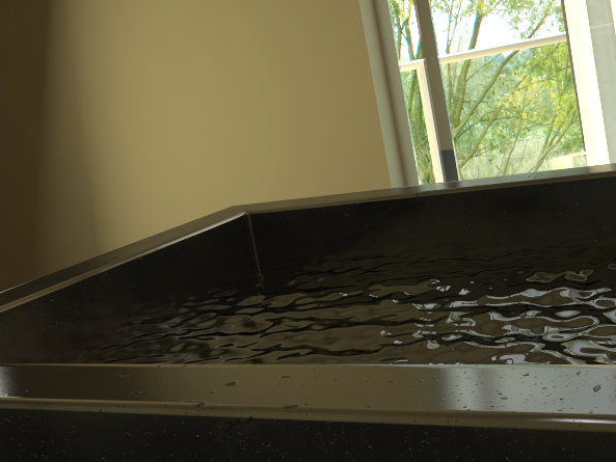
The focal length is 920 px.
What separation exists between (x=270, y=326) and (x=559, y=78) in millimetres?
2795

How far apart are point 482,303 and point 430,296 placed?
101 mm

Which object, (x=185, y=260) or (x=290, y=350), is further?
(x=185, y=260)

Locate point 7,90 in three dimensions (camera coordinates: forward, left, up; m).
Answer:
(5.00, 1.68, 0.78)

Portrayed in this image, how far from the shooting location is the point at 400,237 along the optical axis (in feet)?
5.44

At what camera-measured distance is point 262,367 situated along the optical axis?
76 cm

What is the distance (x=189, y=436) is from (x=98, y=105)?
4.23 meters

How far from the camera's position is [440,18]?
157 inches

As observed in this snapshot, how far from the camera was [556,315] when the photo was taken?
117 cm

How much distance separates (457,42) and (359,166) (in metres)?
0.68

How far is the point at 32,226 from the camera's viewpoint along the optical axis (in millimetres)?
5131

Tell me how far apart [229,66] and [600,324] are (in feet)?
11.2

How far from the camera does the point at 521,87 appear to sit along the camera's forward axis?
12.8ft

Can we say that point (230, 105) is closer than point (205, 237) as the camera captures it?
No

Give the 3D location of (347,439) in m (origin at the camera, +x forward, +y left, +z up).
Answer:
(0.64, -0.03, -0.14)

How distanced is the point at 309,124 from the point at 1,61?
1.94 m

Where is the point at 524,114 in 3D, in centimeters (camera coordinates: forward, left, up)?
(391, -90, 49)

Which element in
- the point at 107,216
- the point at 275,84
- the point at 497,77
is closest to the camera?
the point at 497,77

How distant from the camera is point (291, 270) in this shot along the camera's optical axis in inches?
68.3

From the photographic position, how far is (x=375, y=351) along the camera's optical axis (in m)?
1.14

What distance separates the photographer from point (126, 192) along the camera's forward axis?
476cm

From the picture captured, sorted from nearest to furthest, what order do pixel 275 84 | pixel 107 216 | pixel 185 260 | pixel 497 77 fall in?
pixel 185 260 → pixel 497 77 → pixel 275 84 → pixel 107 216

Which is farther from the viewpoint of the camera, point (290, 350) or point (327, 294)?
point (327, 294)
